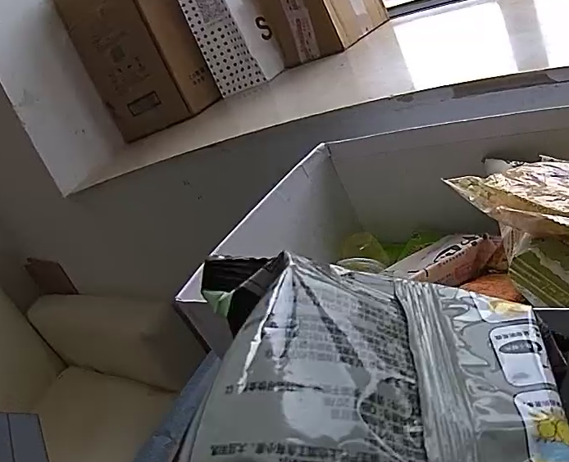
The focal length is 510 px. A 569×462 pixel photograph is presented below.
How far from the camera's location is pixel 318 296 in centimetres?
9.6

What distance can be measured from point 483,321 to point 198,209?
63.8cm

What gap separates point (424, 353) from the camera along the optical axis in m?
0.087

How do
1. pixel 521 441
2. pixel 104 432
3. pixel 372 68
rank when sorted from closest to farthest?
pixel 521 441
pixel 372 68
pixel 104 432

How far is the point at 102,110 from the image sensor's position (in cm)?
99.4

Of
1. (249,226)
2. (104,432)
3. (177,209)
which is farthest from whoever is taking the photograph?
(104,432)

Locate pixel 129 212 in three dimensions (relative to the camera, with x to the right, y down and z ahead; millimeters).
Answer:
(-262, -34, 821)

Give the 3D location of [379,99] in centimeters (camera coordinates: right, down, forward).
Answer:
(8.6, -12.6, 46.3)

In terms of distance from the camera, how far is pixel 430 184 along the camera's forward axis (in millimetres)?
403

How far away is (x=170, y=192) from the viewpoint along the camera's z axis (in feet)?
2.359

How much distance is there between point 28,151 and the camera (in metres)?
0.900

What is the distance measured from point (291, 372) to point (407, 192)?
361 millimetres

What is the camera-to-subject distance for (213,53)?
0.865 meters

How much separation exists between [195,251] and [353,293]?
2.283ft

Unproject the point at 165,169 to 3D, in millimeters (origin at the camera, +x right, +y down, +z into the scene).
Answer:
(-170, -87, 697)

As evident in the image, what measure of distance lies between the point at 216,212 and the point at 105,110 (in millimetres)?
477

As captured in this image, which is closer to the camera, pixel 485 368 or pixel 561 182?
pixel 485 368

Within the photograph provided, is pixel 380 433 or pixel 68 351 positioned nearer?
pixel 380 433

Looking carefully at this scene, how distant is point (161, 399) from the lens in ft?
3.037

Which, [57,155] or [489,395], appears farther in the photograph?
[57,155]

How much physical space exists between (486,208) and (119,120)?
915mm

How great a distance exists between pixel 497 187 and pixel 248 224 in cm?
19.9

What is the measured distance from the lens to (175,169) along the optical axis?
0.686 metres
